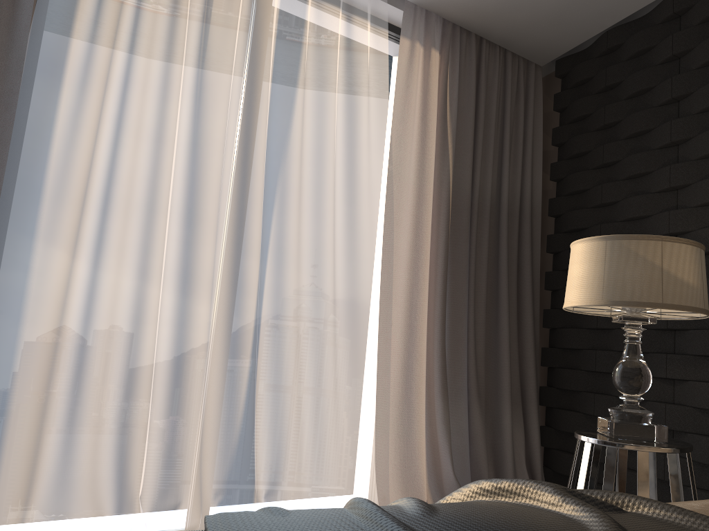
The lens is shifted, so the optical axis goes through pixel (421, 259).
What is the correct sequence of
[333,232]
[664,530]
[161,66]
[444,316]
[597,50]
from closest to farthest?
[664,530] → [161,66] → [333,232] → [444,316] → [597,50]

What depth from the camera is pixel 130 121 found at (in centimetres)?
217

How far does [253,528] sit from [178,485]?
164 centimetres

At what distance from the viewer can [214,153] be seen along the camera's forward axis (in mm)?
2316

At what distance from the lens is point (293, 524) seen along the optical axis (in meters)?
0.76

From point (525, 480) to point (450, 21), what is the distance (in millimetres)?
2667

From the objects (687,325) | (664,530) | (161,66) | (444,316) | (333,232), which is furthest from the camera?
(444,316)

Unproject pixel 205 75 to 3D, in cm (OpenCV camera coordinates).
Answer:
(-83, -71, 234)

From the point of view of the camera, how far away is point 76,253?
6.85ft

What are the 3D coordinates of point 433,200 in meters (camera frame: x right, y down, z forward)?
(0.06, -0.29, 2.99)

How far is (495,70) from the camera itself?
3.29 m

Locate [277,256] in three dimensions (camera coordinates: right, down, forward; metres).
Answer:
(-0.59, -0.01, 2.51)

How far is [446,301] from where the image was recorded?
116 inches

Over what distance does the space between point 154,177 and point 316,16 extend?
3.47ft

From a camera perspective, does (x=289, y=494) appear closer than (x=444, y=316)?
Yes

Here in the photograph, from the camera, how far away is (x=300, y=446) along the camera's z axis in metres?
2.51

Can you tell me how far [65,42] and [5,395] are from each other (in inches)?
46.8

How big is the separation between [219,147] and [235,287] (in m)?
0.55

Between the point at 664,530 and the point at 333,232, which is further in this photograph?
the point at 333,232

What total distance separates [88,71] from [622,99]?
2.28 metres

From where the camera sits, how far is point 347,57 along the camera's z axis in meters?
2.79

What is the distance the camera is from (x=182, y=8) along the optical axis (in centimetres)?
229

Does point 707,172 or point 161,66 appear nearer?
point 161,66
